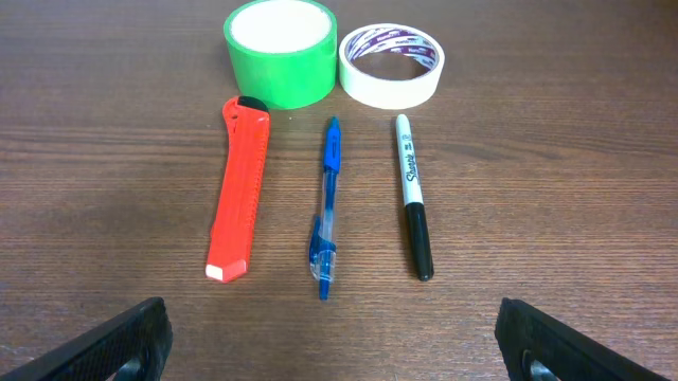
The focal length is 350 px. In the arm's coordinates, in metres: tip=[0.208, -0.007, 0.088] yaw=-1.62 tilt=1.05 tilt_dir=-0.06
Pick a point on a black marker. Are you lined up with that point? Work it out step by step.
Black marker: pixel (415, 213)
Where the gripper would land if lowered vertically: (333, 369)
Gap right in the image ≈ 0.052 m
Gap up in the image ≈ 0.089 m
Image right, in the arm's axes = (cos(yaw), sin(yaw)) = (cos(-1.62), sin(-1.62)) = (-0.049, -0.999)
Image up, in the arm's axes = (-sin(yaw), cos(yaw)) = (0.999, -0.049)
Move = gap right × image right + gap up × image up = 0.052 × (-0.049, -0.999) + 0.089 × (0.999, -0.049) = (0.086, -0.056) m
Goal = tip + move = (0.208, -0.007) + (0.086, -0.056) = (0.294, -0.063) m
Distance to move = √(0.086² + (-0.056)²) = 0.103 m
Lined up (within 0.02 m)? 0.103 ≥ 0.02, so no
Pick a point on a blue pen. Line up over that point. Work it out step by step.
Blue pen: pixel (321, 248)
Where the gripper would land if lowered vertically: (333, 369)
Gap right in the image ≈ -0.008 m
Gap up in the image ≈ 0.065 m
Image right, in the arm's axes = (cos(yaw), sin(yaw)) = (cos(-1.62), sin(-1.62)) = (-0.049, -0.999)
Image up, in the arm's axes = (-sin(yaw), cos(yaw)) = (0.999, -0.049)
Move = gap right × image right + gap up × image up = -0.008 × (-0.049, -0.999) + 0.065 × (0.999, -0.049) = (0.065, 0.005) m
Goal = tip + move = (0.208, -0.007) + (0.065, 0.005) = (0.273, -0.002) m
Distance to move = √(0.065² + 0.005²) = 0.065 m
Already lined up (within 0.02 m)? 0.065 ≥ 0.02, so no
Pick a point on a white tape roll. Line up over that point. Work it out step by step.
White tape roll: pixel (387, 94)
Where the gripper would land if lowered vertically: (333, 369)
Gap right in the image ≈ 0.041 m
Gap up in the image ≈ 0.197 m
Image right, in the arm's axes = (cos(yaw), sin(yaw)) = (cos(-1.62), sin(-1.62)) = (-0.049, -0.999)
Image up, in the arm's axes = (-sin(yaw), cos(yaw)) = (0.999, -0.049)
Move = gap right × image right + gap up × image up = 0.041 × (-0.049, -0.999) + 0.197 × (0.999, -0.049) = (0.195, -0.051) m
Goal = tip + move = (0.208, -0.007) + (0.195, -0.051) = (0.403, -0.058) m
Distance to move = √(0.195² + (-0.051)²) = 0.202 m
Already lined up (within 0.02 m)? 0.202 ≥ 0.02, so no
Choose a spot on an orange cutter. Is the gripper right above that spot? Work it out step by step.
Orange cutter: pixel (246, 111)
Where the gripper would land if lowered vertically: (333, 369)
Gap right in the image ≈ -0.069 m
Gap up in the image ≈ 0.173 m
Image right, in the arm's axes = (cos(yaw), sin(yaw)) = (cos(-1.62), sin(-1.62)) = (-0.049, -0.999)
Image up, in the arm's axes = (-sin(yaw), cos(yaw)) = (0.999, -0.049)
Move = gap right × image right + gap up × image up = -0.069 × (-0.049, -0.999) + 0.173 × (0.999, -0.049) = (0.176, 0.060) m
Goal = tip + move = (0.208, -0.007) + (0.176, 0.060) = (0.384, 0.053) m
Distance to move = √(0.176² + 0.060²) = 0.186 m
Lined up (within 0.02 m)? 0.186 ≥ 0.02, so no
